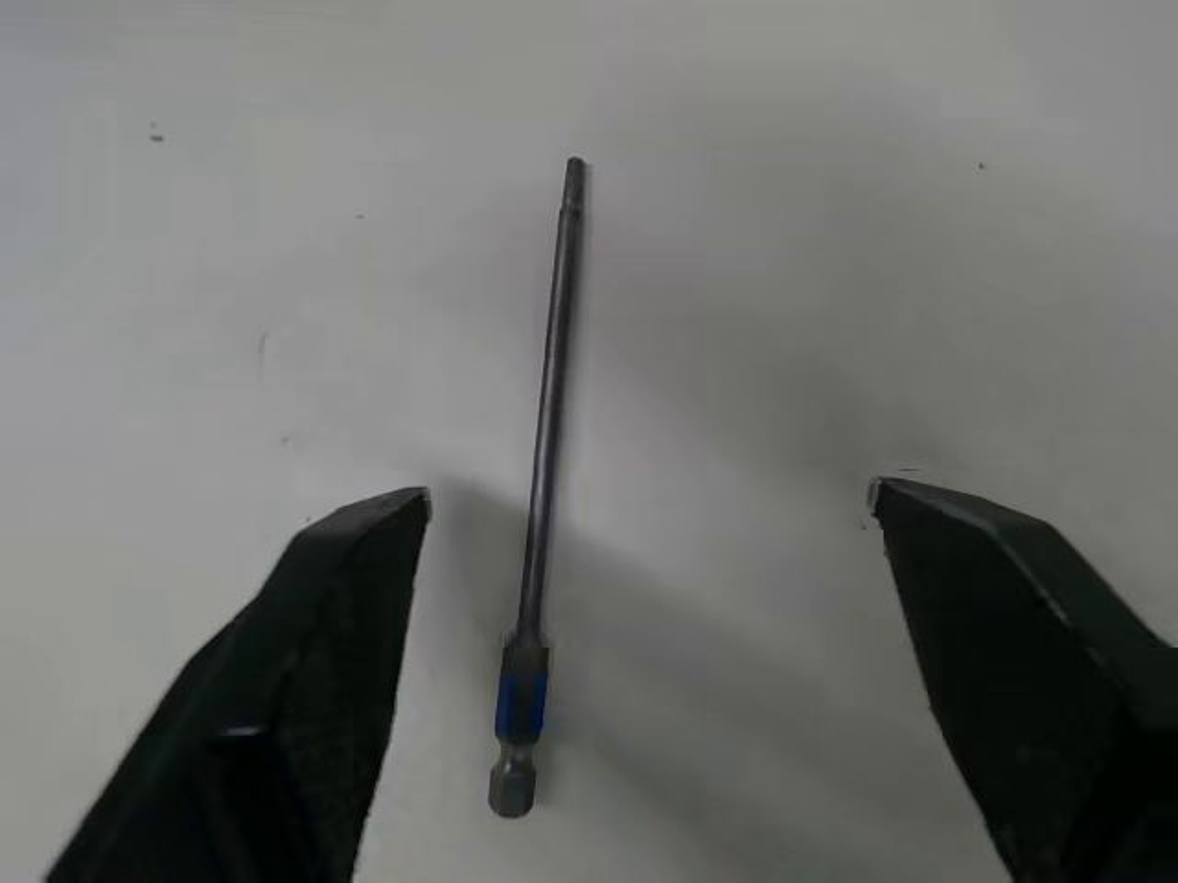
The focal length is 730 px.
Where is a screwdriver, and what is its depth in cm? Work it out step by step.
Position in the image: (525, 652)
Edges: (509, 818), (578, 159)
Size in the image = sqrt((578 - 509)^2 + (818 - 159)^2) = 663 px
Physical size: about 10.0 cm
Depth = focal length * physical size / size in the image = 730 * 10.0 / 663 = 11.0 cm
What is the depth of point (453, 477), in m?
0.112
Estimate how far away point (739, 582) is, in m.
0.108
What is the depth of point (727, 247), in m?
0.115
